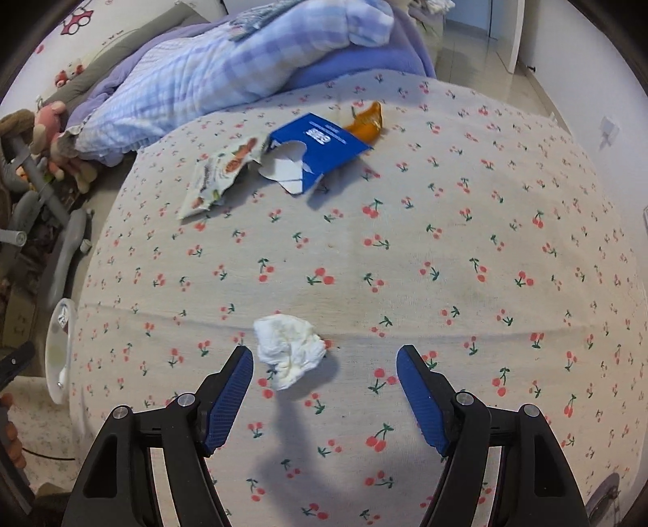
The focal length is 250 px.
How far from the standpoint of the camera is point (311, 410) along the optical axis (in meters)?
0.135

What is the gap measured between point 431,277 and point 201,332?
16.4cm

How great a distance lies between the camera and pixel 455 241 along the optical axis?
0.159 metres

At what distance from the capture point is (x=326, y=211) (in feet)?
0.596

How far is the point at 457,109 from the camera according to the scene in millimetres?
205

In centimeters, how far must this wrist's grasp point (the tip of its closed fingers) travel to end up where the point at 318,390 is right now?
2.8

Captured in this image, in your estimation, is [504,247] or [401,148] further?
[401,148]

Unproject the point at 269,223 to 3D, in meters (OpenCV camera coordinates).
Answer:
(-0.044, -0.048, 0.187)

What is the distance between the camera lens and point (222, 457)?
0.130 m

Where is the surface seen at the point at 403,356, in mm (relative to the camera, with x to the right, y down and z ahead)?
(35, 32, 107)

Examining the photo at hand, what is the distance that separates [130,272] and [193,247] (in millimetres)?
93

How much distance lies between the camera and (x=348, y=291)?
0.516 feet

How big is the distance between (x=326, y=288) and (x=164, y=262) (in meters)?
0.156

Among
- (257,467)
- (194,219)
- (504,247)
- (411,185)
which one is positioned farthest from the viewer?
(194,219)

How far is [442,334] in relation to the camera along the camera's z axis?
5.49 inches

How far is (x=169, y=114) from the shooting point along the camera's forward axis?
1.150 ft

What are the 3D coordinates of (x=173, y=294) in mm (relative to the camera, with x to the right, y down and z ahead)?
(-128, 7, 182)

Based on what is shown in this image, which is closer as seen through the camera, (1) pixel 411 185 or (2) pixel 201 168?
(1) pixel 411 185

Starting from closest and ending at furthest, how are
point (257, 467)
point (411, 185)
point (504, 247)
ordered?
point (257, 467) → point (504, 247) → point (411, 185)

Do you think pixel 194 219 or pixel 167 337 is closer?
pixel 167 337

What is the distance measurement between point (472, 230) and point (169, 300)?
0.248 meters

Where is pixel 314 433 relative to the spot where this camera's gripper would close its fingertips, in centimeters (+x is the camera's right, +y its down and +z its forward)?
(-0.8, 5.1, 0.1)

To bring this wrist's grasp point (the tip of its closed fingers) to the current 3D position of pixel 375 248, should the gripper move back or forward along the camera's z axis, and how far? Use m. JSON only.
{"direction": "forward", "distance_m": 0.036}

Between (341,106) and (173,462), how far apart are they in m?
0.314

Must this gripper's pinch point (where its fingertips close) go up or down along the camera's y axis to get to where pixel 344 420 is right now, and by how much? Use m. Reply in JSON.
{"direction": "down", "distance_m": 0.042}

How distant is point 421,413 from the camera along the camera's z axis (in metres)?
0.081

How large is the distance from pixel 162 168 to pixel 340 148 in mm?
254
